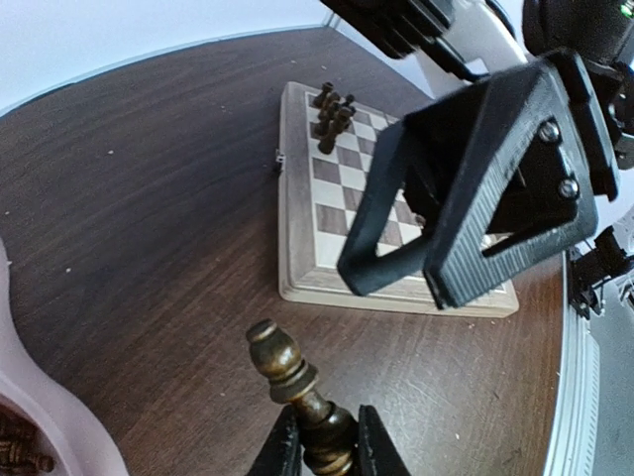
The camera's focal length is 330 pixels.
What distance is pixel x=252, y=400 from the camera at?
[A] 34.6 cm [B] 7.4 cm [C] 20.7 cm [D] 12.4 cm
C
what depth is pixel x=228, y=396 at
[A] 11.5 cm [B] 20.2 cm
B
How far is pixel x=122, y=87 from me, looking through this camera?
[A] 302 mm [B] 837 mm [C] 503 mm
A
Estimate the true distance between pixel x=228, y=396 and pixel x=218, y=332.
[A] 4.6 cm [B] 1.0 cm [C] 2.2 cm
A
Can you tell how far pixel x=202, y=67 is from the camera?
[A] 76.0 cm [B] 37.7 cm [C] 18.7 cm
B
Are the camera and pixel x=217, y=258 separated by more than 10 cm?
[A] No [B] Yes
B
